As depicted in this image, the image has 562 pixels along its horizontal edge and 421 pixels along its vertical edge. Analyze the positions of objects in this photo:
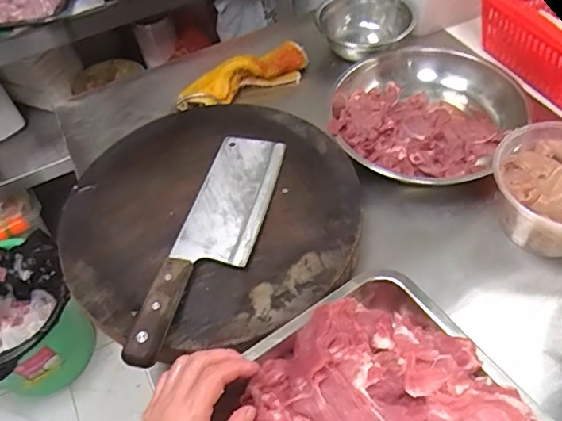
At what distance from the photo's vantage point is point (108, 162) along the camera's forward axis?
25.38 inches

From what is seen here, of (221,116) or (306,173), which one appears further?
(221,116)

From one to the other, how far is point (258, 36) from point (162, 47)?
503 mm

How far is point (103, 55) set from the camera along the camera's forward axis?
1.19 meters

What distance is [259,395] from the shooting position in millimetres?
448

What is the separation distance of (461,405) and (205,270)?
271 mm

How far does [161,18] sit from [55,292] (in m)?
0.69

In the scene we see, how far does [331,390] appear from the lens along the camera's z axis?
16.72 inches

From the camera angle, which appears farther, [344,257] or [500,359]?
[500,359]

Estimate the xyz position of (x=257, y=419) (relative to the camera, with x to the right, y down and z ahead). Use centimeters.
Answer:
(-1.9, 17.3, 42.8)

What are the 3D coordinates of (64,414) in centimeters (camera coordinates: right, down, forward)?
(-56.4, 53.1, 135.4)

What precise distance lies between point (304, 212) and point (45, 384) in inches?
42.34

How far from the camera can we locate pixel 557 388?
56.7 cm

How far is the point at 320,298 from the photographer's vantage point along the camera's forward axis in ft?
1.64

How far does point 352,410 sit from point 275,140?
13.04 inches

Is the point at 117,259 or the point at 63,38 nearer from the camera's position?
the point at 117,259

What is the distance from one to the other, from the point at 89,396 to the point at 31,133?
0.69m

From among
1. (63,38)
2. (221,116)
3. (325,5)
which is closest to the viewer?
(221,116)

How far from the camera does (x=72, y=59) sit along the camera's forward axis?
1.16 metres

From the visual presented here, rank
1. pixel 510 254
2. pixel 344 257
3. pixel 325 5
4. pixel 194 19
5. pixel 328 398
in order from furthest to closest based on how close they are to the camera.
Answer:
1. pixel 194 19
2. pixel 325 5
3. pixel 510 254
4. pixel 344 257
5. pixel 328 398

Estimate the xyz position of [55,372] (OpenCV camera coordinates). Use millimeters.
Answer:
(-571, 409, 1314)

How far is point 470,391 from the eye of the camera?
40.2 cm

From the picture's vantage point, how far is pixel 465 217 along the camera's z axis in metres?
0.58
